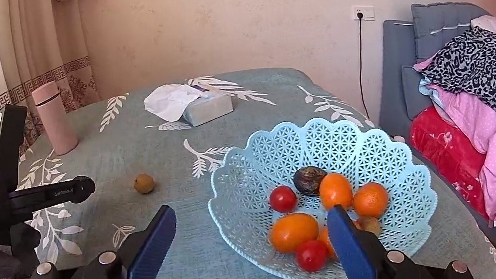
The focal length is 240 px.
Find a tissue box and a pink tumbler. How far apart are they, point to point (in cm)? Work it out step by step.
Tissue box: at (215, 105), depth ≈ 45.9 cm
Pink tumbler: at (47, 100), depth ≈ 36.9 cm
Difference across the image ≈ 35.8 cm
Depth difference = 45.9 − 36.9 = 9.0 cm
Distance = √(difference across the image² + depth difference²) = √(35.8² + 9.0²) = 36.9 cm
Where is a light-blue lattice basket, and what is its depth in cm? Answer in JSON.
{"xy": [270, 158], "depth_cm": 29.3}
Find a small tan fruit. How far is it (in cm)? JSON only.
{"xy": [144, 183], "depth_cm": 29.5}
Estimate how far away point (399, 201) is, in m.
0.21
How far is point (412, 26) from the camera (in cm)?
115.1
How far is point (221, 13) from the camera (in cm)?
105.5
